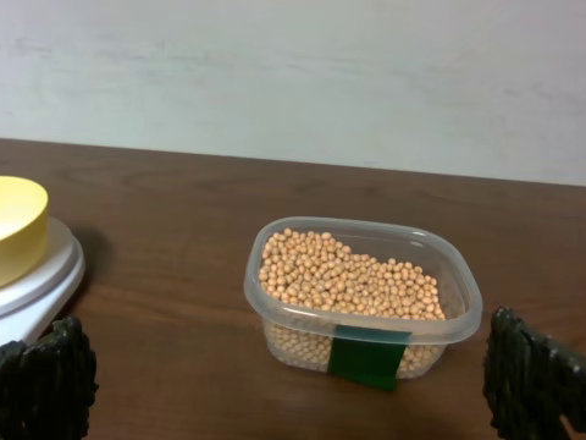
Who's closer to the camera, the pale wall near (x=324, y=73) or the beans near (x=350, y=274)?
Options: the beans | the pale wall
the beans
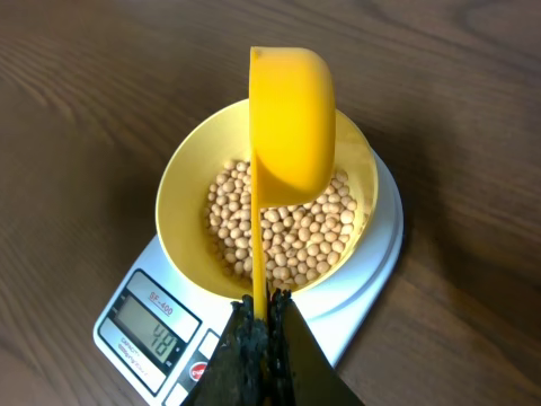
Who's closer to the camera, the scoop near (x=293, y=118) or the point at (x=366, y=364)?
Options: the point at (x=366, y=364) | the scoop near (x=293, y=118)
the scoop near (x=293, y=118)
